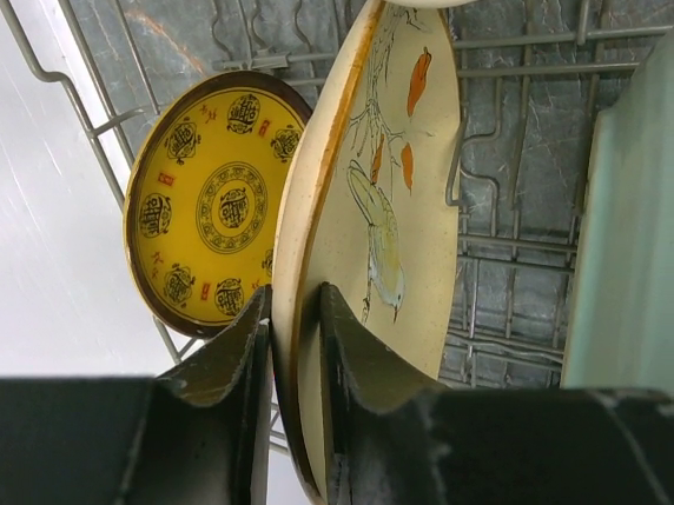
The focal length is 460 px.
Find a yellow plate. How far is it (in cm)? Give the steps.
Location: (211, 165)
Opposite edges: (176, 329), (237, 72)
Apparent size = sqrt((237 - 176)^2 + (329 - 72)^2) = 264 px
Real size ≈ 13.7 cm
Depth = focal length * real size / apparent size = 460 * 13.7 / 264 = 23.9 cm
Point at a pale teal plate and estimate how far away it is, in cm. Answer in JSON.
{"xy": [620, 344], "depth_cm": 9.7}
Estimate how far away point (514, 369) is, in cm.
33.2
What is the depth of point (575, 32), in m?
0.20
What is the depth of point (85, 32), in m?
0.35
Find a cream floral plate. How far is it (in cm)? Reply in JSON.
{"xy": [365, 226], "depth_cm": 18.4}
